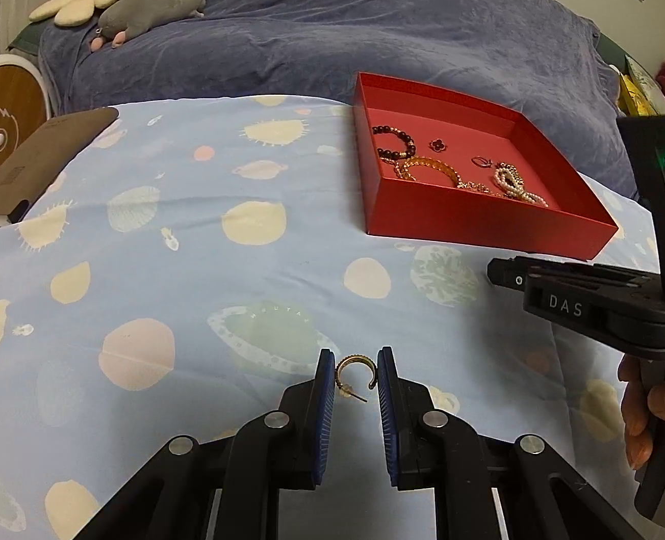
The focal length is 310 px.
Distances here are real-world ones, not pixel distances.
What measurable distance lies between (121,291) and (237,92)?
2.369 feet

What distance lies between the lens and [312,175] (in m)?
0.252

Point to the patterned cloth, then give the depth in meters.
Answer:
(163, 296), 0.166 meters

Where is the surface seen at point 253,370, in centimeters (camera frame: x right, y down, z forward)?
(-4.0, 4.9, 14.8)

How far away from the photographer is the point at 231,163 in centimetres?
25.2

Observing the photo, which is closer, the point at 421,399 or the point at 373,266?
the point at 421,399

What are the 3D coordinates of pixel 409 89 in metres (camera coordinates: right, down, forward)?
(0.091, -0.227, 0.342)

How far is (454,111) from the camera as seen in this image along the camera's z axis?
0.360 metres

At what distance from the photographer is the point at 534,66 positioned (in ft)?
2.755

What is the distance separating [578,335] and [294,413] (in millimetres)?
223

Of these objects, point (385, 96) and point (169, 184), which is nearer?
point (169, 184)

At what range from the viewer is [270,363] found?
0.152 metres

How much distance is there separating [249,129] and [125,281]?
0.199 m

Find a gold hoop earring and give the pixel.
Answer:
[353, 358]

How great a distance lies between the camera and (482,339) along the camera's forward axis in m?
0.176

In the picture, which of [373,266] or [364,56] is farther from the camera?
[364,56]

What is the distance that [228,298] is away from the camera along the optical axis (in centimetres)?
17.2

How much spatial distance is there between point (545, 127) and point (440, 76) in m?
0.354

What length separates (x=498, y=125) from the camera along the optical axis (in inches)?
14.49
